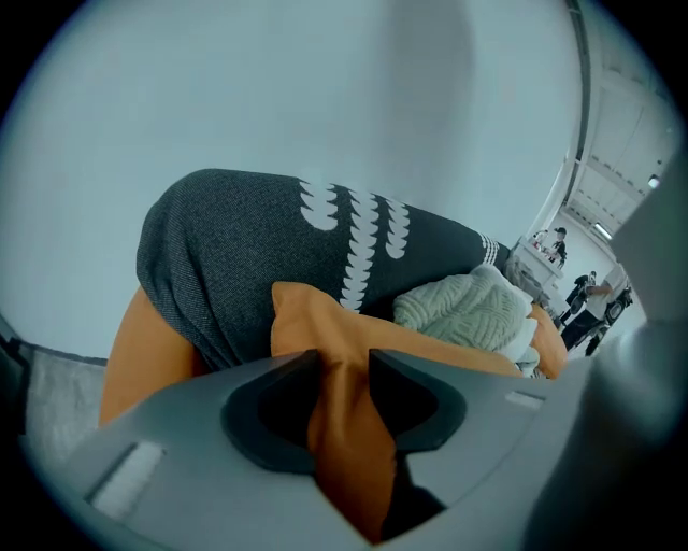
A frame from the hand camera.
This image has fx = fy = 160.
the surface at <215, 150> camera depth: 125 mm
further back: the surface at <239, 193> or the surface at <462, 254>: The surface at <462, 254>
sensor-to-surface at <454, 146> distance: 236 mm
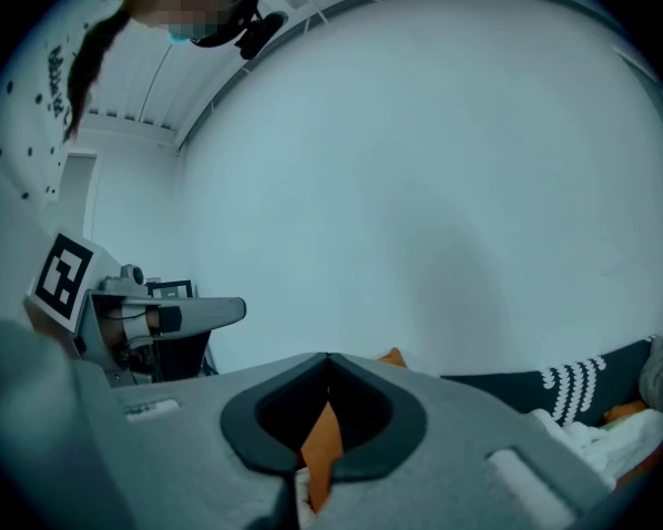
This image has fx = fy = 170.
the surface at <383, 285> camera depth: 494 mm
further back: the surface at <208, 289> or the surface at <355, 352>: The surface at <208, 289>
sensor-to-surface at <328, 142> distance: 550 mm
